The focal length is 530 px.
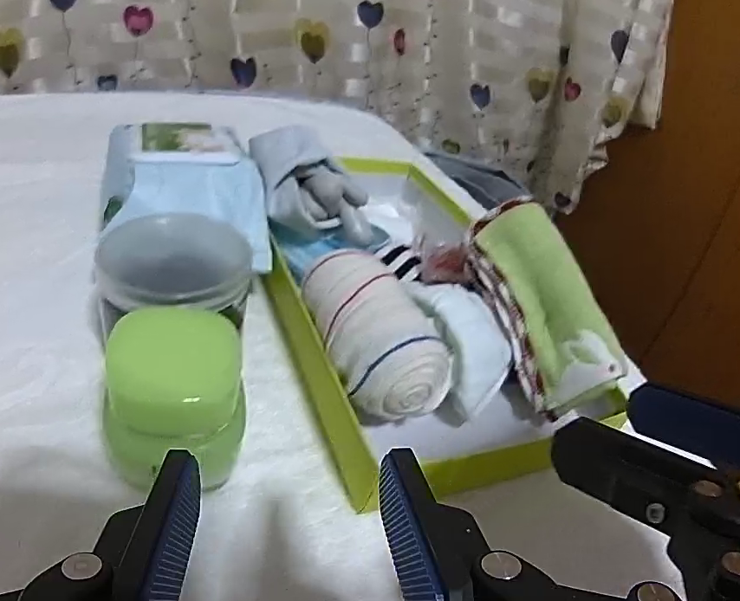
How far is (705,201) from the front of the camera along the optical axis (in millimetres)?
864

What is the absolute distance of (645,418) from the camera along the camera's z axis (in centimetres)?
16.3

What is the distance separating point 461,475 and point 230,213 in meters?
0.175

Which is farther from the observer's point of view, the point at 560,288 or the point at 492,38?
the point at 492,38

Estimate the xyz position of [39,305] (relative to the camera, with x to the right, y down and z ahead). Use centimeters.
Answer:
(-17.8, 0.1, 25.0)

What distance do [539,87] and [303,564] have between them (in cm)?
103.0

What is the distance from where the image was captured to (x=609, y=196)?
3.486ft

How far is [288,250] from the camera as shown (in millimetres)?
307

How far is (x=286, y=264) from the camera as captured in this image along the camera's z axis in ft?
0.903

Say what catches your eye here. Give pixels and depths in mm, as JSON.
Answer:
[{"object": "pale blue packet", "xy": [184, 179], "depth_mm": 266}, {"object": "folded green towel", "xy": [543, 292], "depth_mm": 268}, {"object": "rolled cream cloth", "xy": [387, 331], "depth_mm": 211}, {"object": "lime-green shallow box", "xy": [331, 404], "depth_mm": 222}, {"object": "green-lidded jar", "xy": [171, 400], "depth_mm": 157}]

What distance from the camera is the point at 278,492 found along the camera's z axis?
0.667ft

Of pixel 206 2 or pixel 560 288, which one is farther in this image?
pixel 206 2

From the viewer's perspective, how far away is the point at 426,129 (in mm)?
1005

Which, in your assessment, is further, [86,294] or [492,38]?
[492,38]

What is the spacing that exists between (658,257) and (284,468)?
0.998m

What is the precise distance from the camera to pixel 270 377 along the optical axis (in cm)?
25.4

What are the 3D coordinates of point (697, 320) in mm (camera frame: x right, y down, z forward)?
(642, 31, 898)

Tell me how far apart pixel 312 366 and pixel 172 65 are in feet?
2.277
